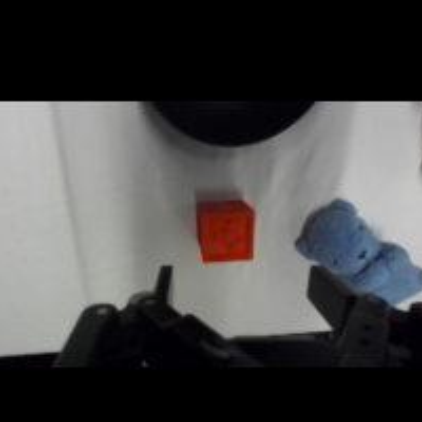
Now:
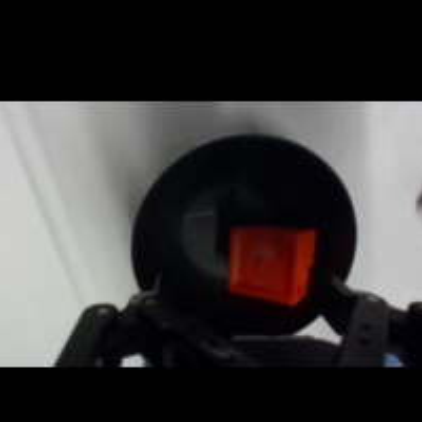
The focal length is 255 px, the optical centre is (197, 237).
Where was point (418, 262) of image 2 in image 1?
[396, 138]
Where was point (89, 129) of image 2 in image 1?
out of view
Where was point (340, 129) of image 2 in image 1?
out of view
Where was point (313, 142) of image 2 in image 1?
out of view
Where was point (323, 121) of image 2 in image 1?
out of view
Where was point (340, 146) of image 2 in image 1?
out of view
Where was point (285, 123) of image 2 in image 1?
out of view
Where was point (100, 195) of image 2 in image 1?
out of view
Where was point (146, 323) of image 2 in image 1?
on the gripper
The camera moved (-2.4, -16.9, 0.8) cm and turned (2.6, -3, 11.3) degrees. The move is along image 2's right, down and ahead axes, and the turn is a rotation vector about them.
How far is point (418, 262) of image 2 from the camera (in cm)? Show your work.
Same point in image 1: (396, 138)
Lens distortion: small
Without the rotation = (396, 138) rotated by (-2.6, 3, -11.3) degrees = (391, 108)
Disparity in y = 108 - 262 = -154 px
Pixels from centre = 108 - 237 = -129 px
Depth = (focal length * move down - pixels from centre * move ahead) / disparity = (255 * (-16.9) - (-129) * 0.8) / (-154) = (-4309.5 - (-103.2)) / (-154) = -4206.3 / (-154) = 27.3 cm
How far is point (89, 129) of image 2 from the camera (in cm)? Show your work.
Same point in image 1: out of view, so can't triangulate
Depth by eye ≈ 22.3 cm
